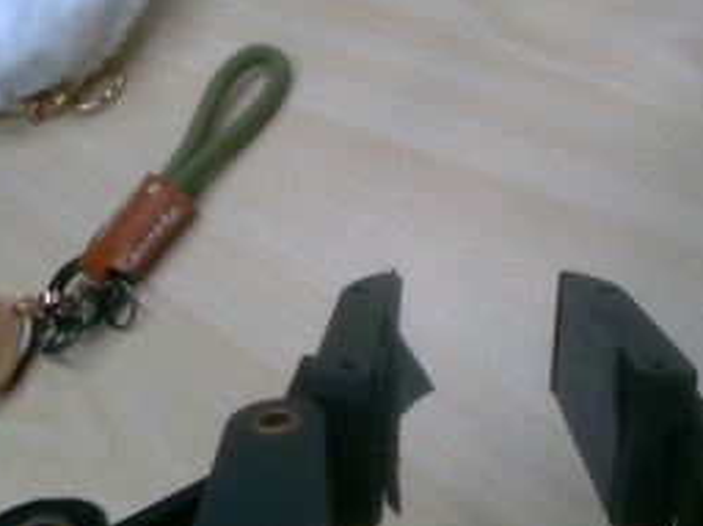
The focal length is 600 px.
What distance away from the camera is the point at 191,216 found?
213mm

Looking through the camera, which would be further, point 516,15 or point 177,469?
point 516,15

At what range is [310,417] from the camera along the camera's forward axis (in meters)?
0.070

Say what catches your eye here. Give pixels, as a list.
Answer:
- gold chain (70,92)

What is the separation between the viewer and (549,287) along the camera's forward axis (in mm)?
152

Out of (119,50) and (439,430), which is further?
(119,50)

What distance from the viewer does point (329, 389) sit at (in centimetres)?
7.3

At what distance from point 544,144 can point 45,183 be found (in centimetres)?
19.3

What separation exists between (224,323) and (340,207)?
0.164 feet

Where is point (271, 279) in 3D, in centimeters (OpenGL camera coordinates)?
(-2.4, -0.5, -18.7)

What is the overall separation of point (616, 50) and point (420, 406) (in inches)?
4.95

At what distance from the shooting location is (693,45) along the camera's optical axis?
0.561 feet

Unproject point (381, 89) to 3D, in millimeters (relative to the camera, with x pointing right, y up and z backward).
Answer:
(11, 60, -210)

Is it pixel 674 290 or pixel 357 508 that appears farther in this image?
pixel 674 290

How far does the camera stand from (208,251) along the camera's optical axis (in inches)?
7.96

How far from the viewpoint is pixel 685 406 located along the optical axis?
0.068 meters

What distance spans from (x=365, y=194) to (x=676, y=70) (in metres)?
0.101

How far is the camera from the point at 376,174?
0.192 meters
